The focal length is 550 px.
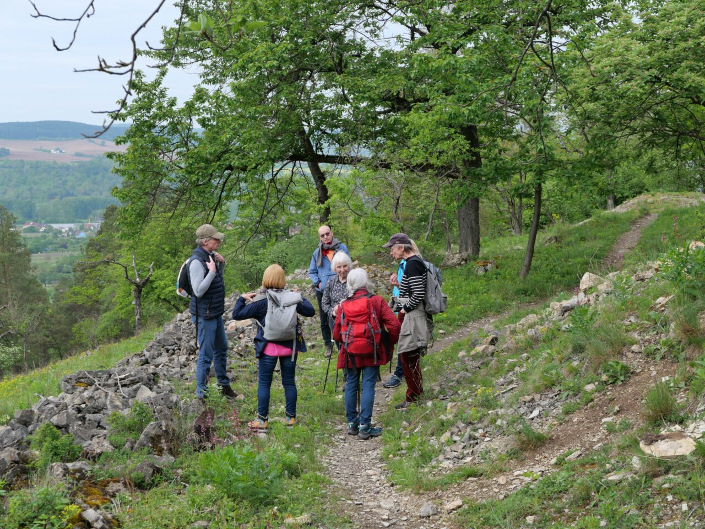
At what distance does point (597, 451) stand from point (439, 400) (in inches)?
110

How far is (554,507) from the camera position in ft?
12.4

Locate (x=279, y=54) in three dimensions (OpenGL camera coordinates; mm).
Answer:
(-1731, 4985, -13078)

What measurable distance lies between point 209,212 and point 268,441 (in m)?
10.7

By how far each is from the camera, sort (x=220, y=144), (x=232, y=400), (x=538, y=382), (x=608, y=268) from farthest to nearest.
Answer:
1. (x=220, y=144)
2. (x=608, y=268)
3. (x=232, y=400)
4. (x=538, y=382)

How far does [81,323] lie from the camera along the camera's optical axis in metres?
47.7

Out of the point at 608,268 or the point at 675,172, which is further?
the point at 675,172

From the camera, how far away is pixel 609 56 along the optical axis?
1260 cm

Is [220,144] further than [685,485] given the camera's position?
Yes

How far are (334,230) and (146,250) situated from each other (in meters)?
13.4

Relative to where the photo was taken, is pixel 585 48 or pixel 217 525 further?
pixel 585 48

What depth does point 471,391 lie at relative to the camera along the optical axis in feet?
22.1

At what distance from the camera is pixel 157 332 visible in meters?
14.3

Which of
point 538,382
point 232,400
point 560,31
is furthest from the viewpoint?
point 560,31

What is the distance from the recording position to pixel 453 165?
48.1 ft

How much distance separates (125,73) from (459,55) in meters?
12.6

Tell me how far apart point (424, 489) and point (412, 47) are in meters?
12.4

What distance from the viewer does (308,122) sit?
50.1 ft

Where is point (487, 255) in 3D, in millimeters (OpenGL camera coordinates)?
(4308, 272, -17562)

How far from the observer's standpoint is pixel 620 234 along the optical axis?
768 inches

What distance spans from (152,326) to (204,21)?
23.3m

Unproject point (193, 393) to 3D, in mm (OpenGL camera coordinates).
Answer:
(-2208, -1787, -7660)

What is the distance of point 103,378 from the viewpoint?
24.8ft
